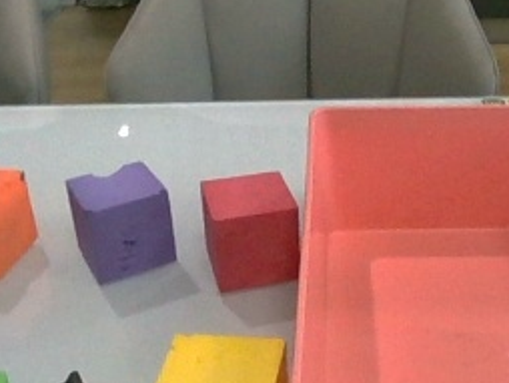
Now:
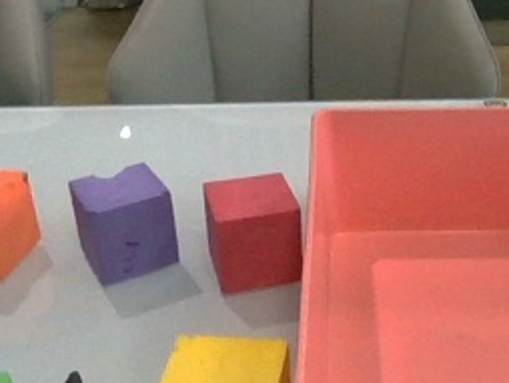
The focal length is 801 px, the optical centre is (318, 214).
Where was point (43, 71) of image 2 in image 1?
[40, 69]
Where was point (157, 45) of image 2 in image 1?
[155, 43]
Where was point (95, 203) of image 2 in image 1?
[92, 202]
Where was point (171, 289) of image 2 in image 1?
[168, 288]
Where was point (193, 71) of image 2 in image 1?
[190, 69]
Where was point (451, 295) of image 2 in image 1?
[449, 294]
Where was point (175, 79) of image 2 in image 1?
[173, 77]
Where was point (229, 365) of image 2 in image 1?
[226, 364]
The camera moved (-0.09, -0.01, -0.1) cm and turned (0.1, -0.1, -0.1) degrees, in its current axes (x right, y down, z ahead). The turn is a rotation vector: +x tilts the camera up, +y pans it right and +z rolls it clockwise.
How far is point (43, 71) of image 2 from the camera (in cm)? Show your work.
Match in image 1: (40, 69)
Lens distortion: small
Without the rotation = (40, 69) rotated by (-0.1, 0.1, 0.1) degrees = (42, 70)
Shift in x = 42 - 43 = -1 px, too small to triangulate
Depth by eye ≈ 102.2 cm
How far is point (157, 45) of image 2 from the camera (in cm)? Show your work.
Match in image 1: (155, 43)
Lens distortion: small
Without the rotation = (155, 43) rotated by (-0.1, 0.1, 0.1) degrees = (157, 44)
Shift in y = 44 - 45 = -1 px, too small to triangulate
Depth by eye ≈ 100.1 cm
